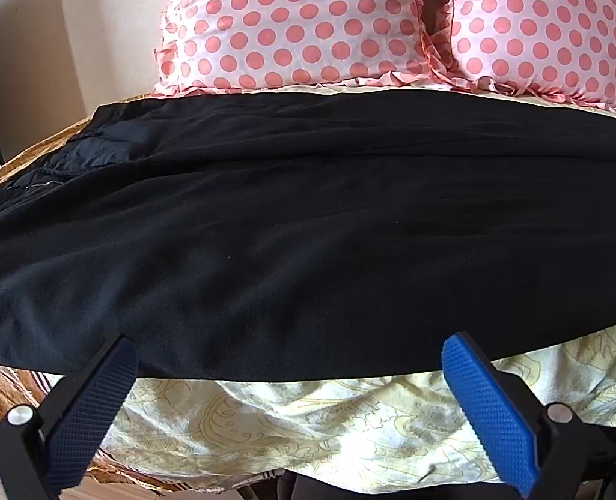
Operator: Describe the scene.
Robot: A large black cloth is spread across a bed with a cream and yellowish patterned cover. Two pink polka-dot pillows with ruffled edges sit at the far side. Two blue-padded gripper fingers reach in from the lower corners.
Operator: How far off is the surface at x=23, y=356 from whoever took this picture?
Robot: roughly 15.7 centimetres
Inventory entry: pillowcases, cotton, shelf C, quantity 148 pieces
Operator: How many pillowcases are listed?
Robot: The entry lists 148 pieces.
Operator: please estimate depth for the bed seen at x=351, y=418
Robot: roughly 18.3 centimetres
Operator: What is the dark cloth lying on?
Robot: It is spread over what looks like a bed with a pale patterned cover.
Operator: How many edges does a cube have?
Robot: Twelve edges
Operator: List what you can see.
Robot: Black cloth, two polka-dot pillows, patterned cover, blue-padded gripper fingers
Operator: Is the surface at x=17, y=71 in excess of 30 centimetres from the lens?
Robot: yes
